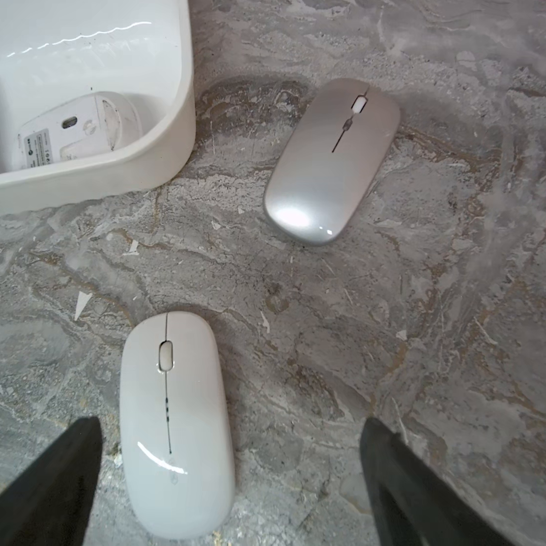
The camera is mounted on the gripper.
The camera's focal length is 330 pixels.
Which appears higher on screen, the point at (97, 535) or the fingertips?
In the photo, the fingertips appear higher than the point at (97, 535).
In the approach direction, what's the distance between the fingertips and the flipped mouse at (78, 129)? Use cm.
The flipped mouse at (78, 129) is 16.5 cm ahead.
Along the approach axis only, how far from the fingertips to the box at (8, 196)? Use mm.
131 mm from the fingertips.
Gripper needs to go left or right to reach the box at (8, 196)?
Looks like left.
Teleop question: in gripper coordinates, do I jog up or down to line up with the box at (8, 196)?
It's up in the gripper's frame.
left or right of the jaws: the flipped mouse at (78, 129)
Looks like left.
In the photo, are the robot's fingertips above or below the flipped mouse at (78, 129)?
In the photo, the robot's fingertips are below the flipped mouse at (78, 129).
